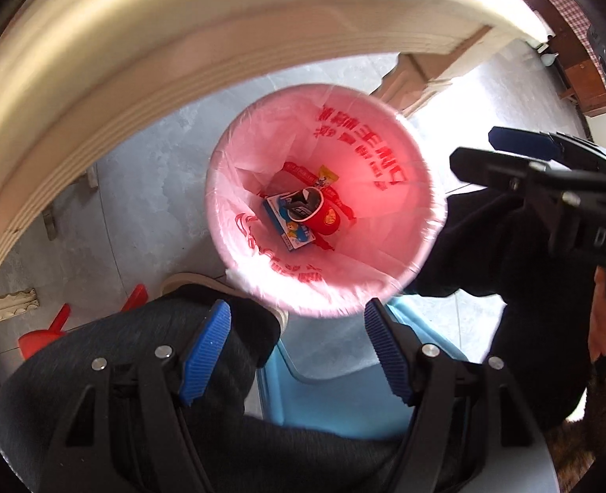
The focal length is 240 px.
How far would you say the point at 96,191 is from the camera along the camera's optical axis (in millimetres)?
445

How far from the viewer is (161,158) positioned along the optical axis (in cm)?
46.6

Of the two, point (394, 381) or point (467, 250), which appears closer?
point (394, 381)

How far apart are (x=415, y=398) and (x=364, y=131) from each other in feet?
1.023

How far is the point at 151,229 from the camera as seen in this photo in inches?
18.60

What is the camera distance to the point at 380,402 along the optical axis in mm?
250

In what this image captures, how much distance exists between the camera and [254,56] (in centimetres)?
12.3

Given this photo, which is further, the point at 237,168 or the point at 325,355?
the point at 325,355

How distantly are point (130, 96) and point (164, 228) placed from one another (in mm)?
432

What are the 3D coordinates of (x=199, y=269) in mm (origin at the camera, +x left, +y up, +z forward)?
(224, -50, 491)

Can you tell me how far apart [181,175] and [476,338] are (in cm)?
96.2

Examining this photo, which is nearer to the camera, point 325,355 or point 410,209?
point 410,209

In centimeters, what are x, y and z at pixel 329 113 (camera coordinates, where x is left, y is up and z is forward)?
(-3.4, 16.9, 27.4)

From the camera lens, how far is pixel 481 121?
557 millimetres

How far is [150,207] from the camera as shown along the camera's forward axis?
469 millimetres

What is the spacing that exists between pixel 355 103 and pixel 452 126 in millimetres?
505

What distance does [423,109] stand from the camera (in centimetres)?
52.8
